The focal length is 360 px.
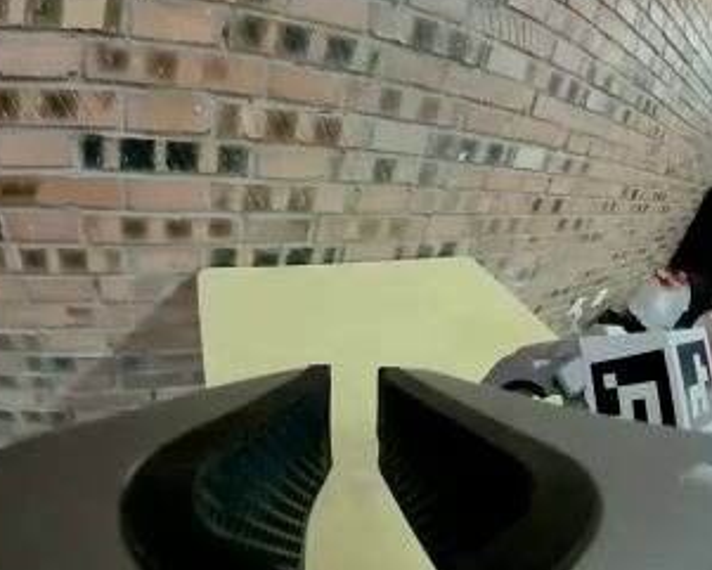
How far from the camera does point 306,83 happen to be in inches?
17.46

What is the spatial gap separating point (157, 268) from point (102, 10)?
38.7 centimetres

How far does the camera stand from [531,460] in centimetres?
5.3

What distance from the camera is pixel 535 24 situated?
51.9cm

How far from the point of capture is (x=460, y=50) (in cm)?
49.9

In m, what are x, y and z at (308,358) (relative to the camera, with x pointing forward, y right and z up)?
(0.490, -0.063, -0.100)

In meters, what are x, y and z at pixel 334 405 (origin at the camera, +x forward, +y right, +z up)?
(0.442, -0.025, -0.149)

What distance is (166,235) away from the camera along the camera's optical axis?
20.02 inches

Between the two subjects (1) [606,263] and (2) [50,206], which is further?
(1) [606,263]

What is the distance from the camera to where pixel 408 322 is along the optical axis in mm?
601

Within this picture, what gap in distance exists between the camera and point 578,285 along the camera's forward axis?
1342 mm

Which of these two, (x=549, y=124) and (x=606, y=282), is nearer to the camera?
(x=549, y=124)

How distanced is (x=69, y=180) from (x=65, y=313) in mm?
251

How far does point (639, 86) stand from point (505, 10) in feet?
2.131

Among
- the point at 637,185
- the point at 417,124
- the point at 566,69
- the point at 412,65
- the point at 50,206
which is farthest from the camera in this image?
the point at 637,185

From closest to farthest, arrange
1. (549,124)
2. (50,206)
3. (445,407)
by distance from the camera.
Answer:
1. (445,407)
2. (50,206)
3. (549,124)

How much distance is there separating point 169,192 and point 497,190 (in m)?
0.672

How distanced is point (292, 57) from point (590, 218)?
1089mm

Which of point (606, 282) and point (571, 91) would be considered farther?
point (606, 282)

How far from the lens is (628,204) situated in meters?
1.152

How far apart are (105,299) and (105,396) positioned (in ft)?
0.921

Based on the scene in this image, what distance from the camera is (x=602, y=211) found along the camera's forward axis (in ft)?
3.519

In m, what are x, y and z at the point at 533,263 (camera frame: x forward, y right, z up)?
(1.046, 0.546, 0.050)
